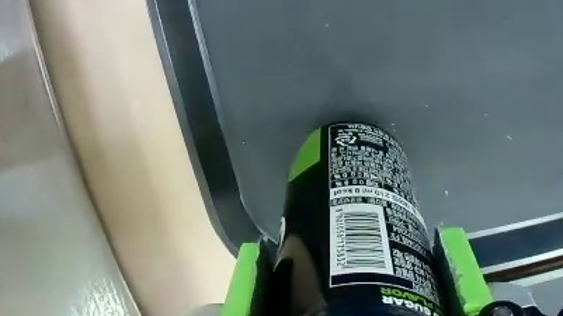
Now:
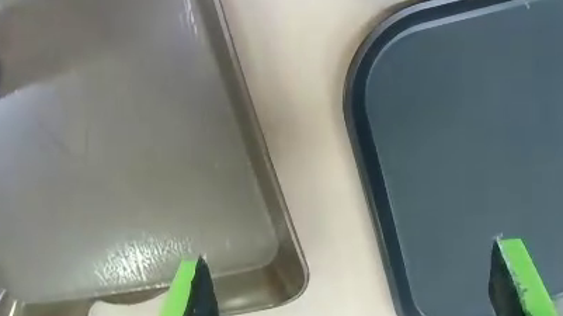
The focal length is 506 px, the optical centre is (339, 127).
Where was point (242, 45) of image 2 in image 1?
[168, 310]
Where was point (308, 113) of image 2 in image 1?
out of view
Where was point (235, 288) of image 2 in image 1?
out of view
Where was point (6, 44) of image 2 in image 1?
out of view
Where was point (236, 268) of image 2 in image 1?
out of view
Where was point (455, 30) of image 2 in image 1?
out of view
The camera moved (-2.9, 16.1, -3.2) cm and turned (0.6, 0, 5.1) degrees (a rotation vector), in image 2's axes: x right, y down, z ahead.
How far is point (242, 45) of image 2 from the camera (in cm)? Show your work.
Match in image 1: (168, 310)
Lens distortion: too large to triangulate
Depth by eye ≈ 29.2 cm
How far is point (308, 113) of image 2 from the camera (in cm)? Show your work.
Match in image 1: out of view, so can't triangulate
Depth by eye ≈ 30.8 cm
